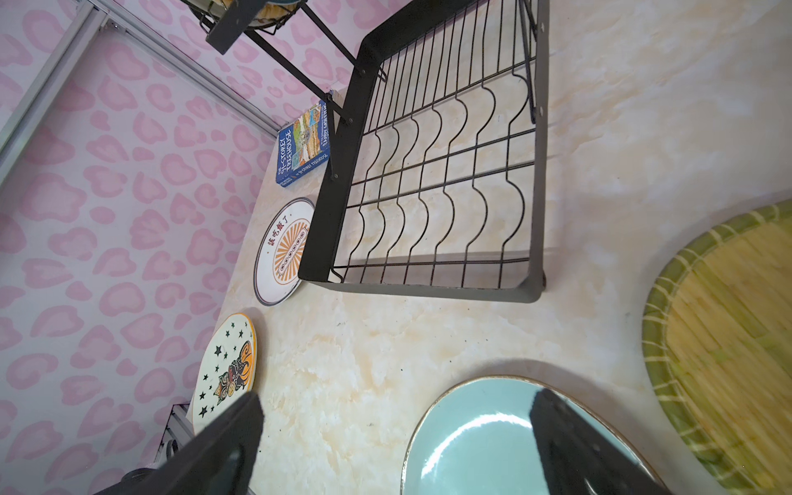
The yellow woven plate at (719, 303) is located 8.7 inches from the end effector's fingertips.
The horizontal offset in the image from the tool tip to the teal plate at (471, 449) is 2.7 inches to the right.
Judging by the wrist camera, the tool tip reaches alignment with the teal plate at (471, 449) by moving down.
